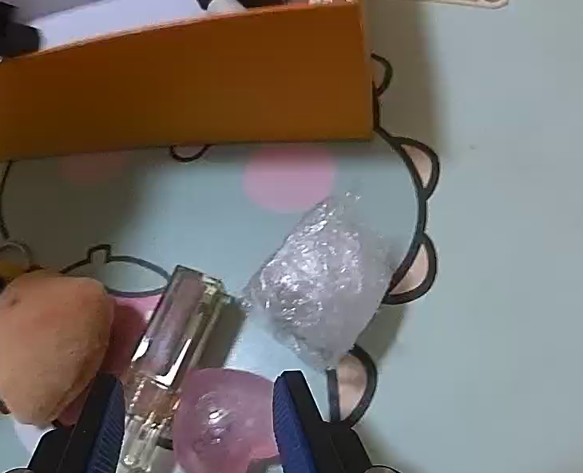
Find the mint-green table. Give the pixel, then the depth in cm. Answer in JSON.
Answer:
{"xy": [558, 197], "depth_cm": 16.6}

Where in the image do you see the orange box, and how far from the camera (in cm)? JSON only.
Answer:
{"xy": [135, 101], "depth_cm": 17.7}

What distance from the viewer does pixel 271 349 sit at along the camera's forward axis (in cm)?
16.1

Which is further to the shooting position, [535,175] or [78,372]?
[535,175]

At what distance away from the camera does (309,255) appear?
0.14m

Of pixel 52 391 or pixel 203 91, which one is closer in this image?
pixel 52 391

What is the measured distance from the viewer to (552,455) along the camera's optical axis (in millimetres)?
129

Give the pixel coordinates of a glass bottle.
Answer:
(175, 348)

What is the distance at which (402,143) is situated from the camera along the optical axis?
188 mm

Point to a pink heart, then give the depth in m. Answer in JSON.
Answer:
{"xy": [219, 428], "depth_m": 0.134}

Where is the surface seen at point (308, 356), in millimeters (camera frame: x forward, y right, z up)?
(142, 6, -35)

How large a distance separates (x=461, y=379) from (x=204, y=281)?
0.09m

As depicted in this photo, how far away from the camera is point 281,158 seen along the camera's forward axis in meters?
0.19

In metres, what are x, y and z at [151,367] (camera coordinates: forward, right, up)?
(0.147, -0.044, -0.042)

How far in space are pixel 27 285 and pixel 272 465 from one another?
0.10 m

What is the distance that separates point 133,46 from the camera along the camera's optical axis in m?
0.15

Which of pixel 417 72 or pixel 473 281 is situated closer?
pixel 473 281

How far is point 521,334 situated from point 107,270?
156 millimetres

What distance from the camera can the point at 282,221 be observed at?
18.2cm

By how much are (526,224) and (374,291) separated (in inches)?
2.75

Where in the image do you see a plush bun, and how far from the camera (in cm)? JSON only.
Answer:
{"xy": [47, 348], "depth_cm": 14.2}

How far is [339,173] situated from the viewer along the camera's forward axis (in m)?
0.19
